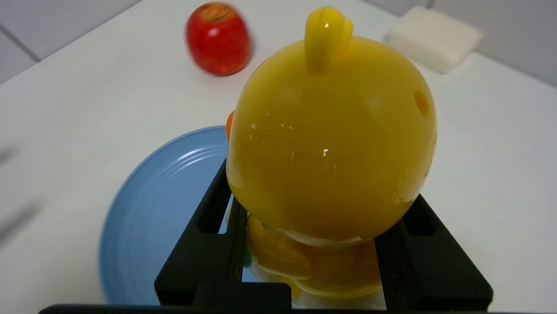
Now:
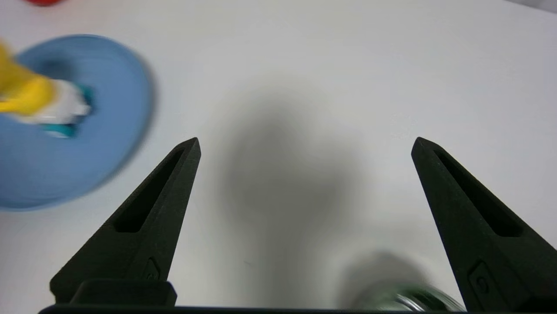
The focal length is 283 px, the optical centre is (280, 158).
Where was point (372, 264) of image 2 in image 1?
out of view
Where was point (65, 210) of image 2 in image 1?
out of view
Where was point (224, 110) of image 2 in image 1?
hidden
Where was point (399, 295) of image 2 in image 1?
out of view
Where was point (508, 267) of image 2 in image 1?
on the gripper
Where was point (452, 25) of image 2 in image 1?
out of view
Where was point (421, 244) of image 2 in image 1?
out of view
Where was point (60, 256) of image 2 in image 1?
out of view
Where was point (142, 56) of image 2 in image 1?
hidden
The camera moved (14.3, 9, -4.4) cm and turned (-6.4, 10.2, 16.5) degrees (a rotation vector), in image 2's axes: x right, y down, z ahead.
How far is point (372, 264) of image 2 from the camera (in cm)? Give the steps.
Same point in image 1: out of view, so can't triangulate
Depth by eye ≈ 23.6 cm
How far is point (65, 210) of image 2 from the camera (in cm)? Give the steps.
Same point in image 1: out of view, so can't triangulate
Depth by eye ≈ 27.3 cm
